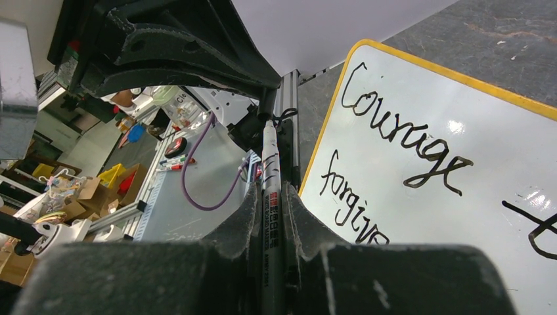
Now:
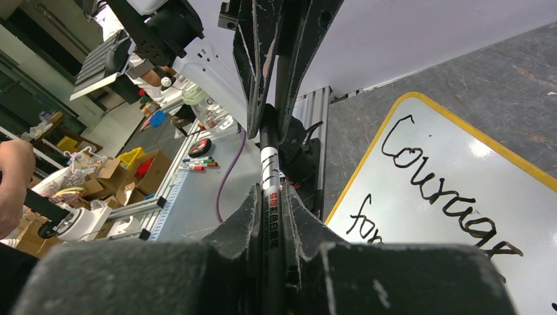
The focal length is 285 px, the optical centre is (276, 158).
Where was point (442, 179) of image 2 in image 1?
[397, 115]
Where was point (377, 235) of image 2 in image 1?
[347, 188]
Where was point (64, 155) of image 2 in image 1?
[40, 181]
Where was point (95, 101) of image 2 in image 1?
[69, 124]
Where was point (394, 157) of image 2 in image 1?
[353, 107]
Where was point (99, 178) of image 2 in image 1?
[80, 200]
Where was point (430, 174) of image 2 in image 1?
[386, 113]
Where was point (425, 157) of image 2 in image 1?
[380, 99]
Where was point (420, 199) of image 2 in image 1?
[380, 140]
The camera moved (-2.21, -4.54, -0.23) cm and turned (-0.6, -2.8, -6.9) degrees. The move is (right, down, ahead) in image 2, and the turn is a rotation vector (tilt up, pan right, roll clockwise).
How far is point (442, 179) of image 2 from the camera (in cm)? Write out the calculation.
In image 1: (397, 115)
Lens distortion: small
With the camera's turn undone = (397, 115) rotated by (0.6, 2.8, 6.9) degrees = (419, 127)
Shift in y = 127 - 179 = -52 px
Pixels from centre = 127 - 158 = -31 px
Depth = (focal length * move down - pixels from centre * move ahead) / shift = (285 * (-4.54) - (-31) * (-0.23)) / (-52) = (-1293.9 - 7.13) / (-52) = -1301.03 / (-52) = 25.0 cm
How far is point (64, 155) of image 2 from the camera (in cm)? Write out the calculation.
In image 1: (40, 181)
Lens distortion: small
With the camera's turn undone = (40, 181) rotated by (0.6, 2.8, 6.9) degrees = (62, 151)
Shift in y = 151 - 155 = -4 px, too small to triangulate
Depth by eye: about 394.1 cm
